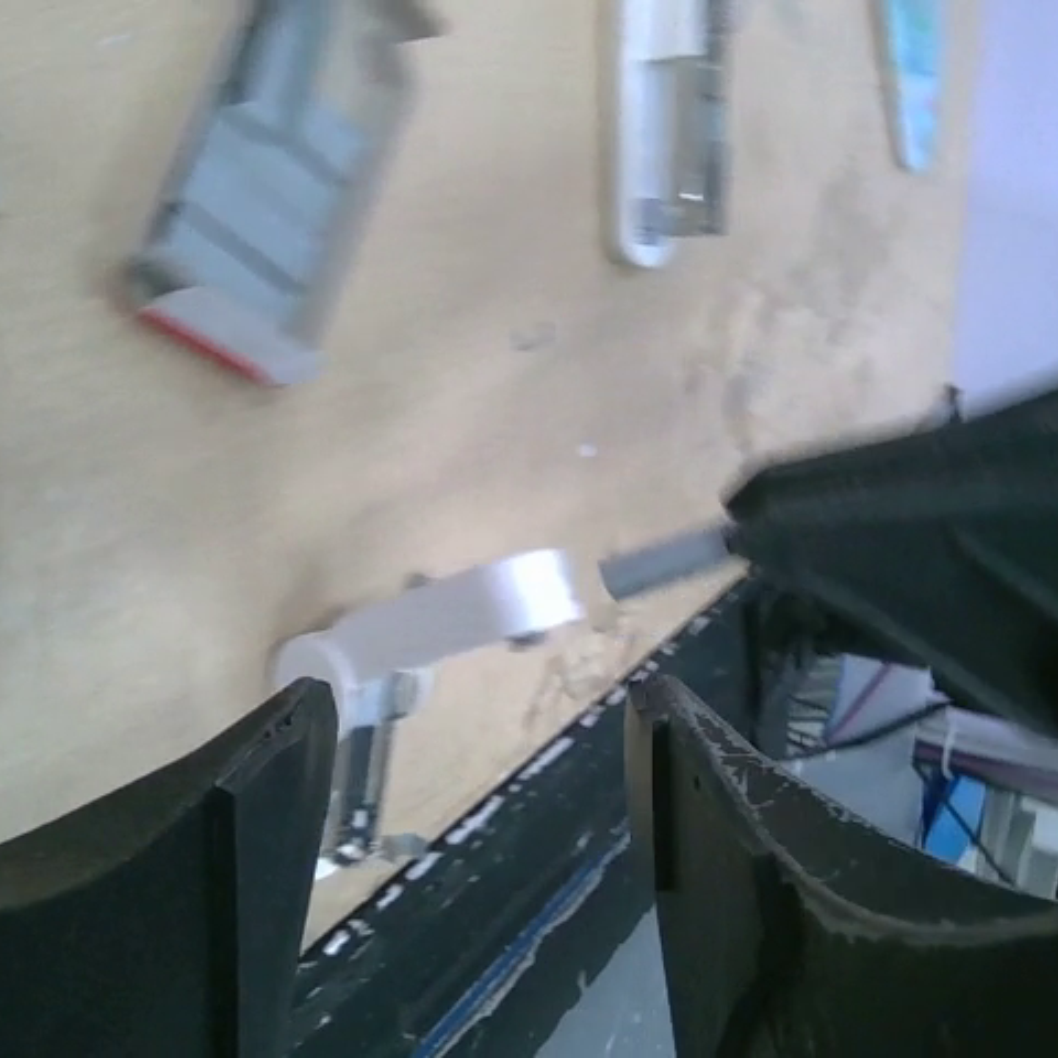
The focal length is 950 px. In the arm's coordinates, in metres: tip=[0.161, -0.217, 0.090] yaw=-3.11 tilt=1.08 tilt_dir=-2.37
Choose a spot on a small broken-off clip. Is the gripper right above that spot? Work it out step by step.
Small broken-off clip: pixel (653, 104)
Spot straight below the gripper: (168, 610)
Offset right in the image ≈ 0.168 m
Offset up in the image ≈ 0.130 m
Image right, in the arm's axes = (cos(yaw), sin(yaw)) = (cos(-3.11), sin(-3.11)) = (-1.000, -0.032)
Image up, in the arm's axes = (-sin(yaw), cos(yaw)) = (0.032, -1.000)
Move = offset right * image right + offset up * image up = 0.168 * (-1.000, -0.032) + 0.130 * (0.032, -1.000) = (-0.164, -0.135) m
Target = tip + move = (0.161, -0.217) + (-0.164, -0.135) = (-0.003, -0.352) m
Length of the move = sqrt((-0.164)^2 + (-0.135)^2) = 0.212 m
Lined up (within 0.02 m)? 0.212 >= 0.02, so no
